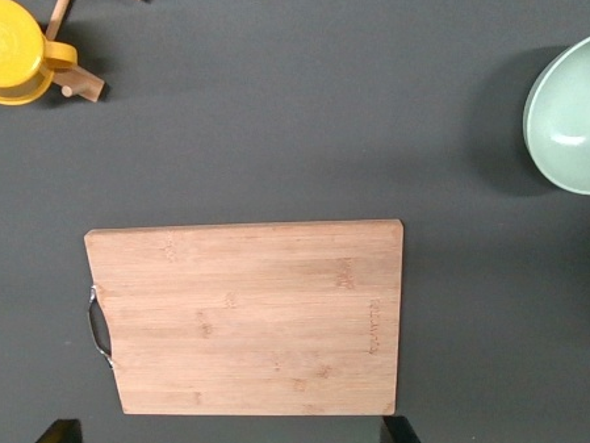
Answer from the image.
Do you know how wide the cutting board at pixel (239, 318) is in m?
Answer:
0.325 m.
Estimate how far from the lens the cutting board at pixel (239, 318) is. (in m)
Answer:
0.561 m.
